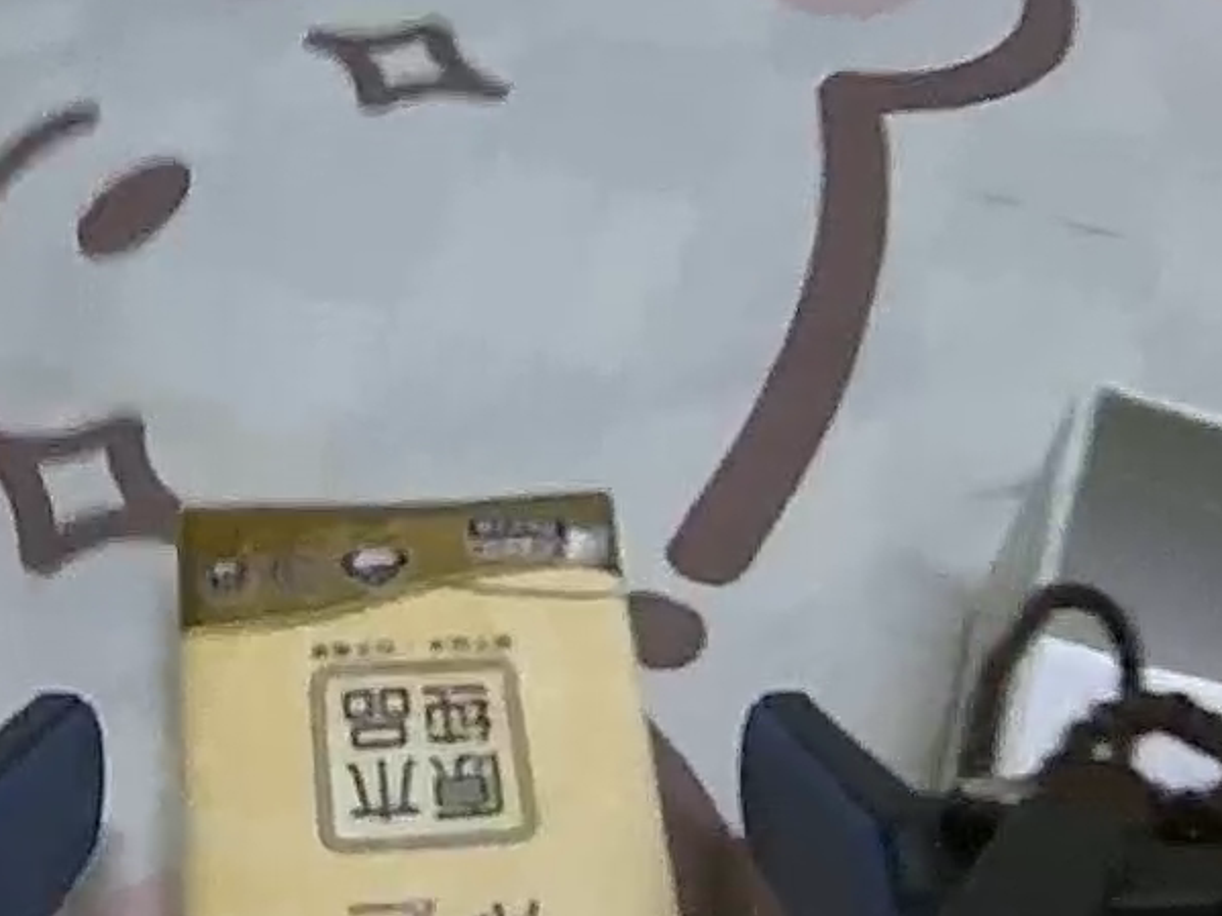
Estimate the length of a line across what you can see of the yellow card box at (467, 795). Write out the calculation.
Real span ≈ 5.1 cm
Edges: (186, 806), (657, 788)
Apparent span = √((657 − 186)² + (806 − 788)²) = 471 px
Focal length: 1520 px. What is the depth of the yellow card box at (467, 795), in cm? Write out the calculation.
Distance = focal length × real span / apparent span = 1520 × 5.1 / 471 = 16.5 cm
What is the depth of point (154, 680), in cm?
19.1
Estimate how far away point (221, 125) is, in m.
0.257
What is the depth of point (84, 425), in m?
0.216
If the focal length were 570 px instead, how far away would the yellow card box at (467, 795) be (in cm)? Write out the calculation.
Distance = focal length × real span / apparent span = 570 × 5.1 / 471 = 6.2 cm
